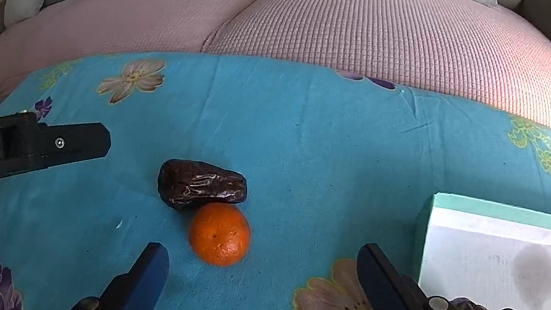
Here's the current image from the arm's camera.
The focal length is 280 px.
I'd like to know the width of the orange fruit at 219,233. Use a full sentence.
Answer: The width across the orange fruit at 219,233 works out to 1.3 in.
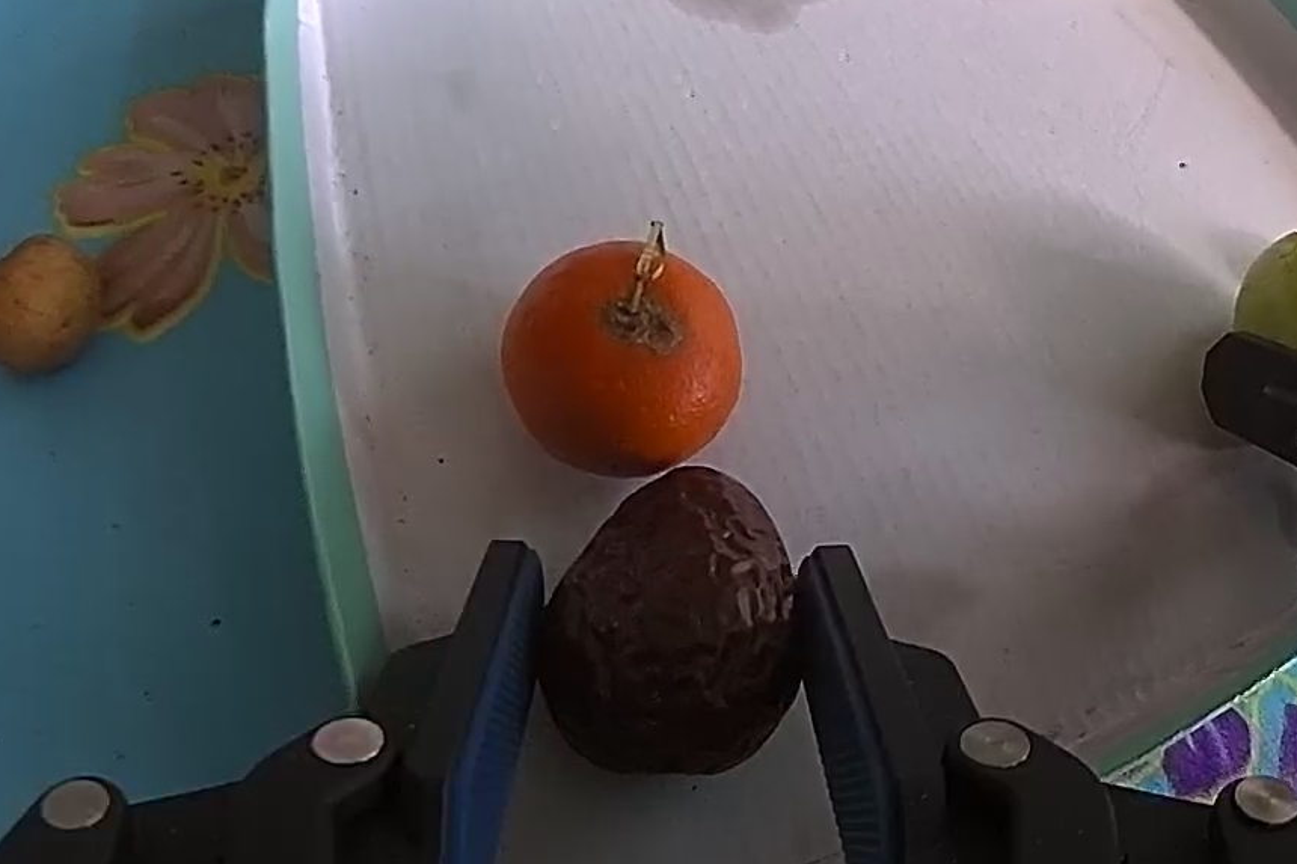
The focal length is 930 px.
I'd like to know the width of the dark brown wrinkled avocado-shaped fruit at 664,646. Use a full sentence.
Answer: The width across the dark brown wrinkled avocado-shaped fruit at 664,646 works out to 1.2 in.
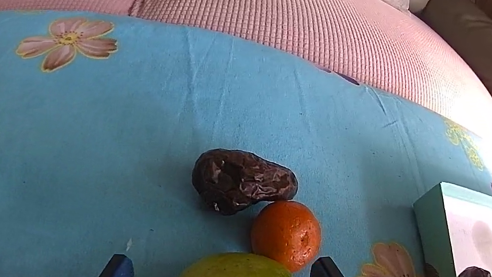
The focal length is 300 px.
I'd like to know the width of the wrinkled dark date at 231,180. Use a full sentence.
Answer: The width across the wrinkled dark date at 231,180 works out to 1.1 in.
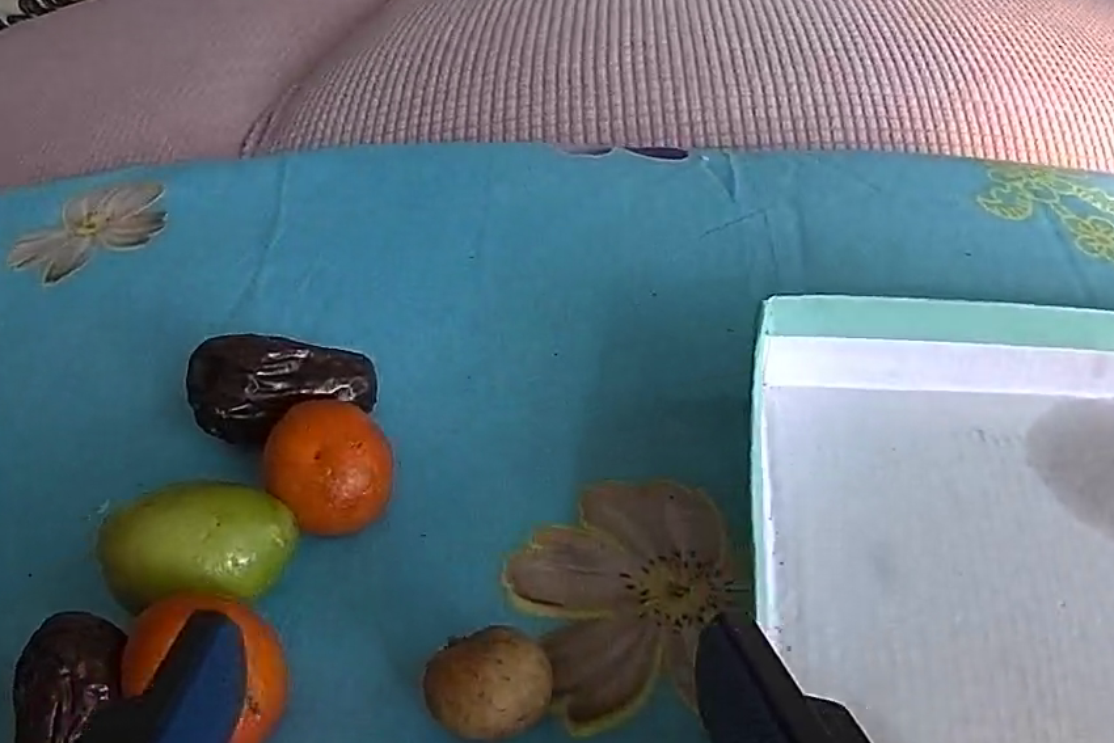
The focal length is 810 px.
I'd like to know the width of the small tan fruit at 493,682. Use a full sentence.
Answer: The width across the small tan fruit at 493,682 works out to 1.1 in.
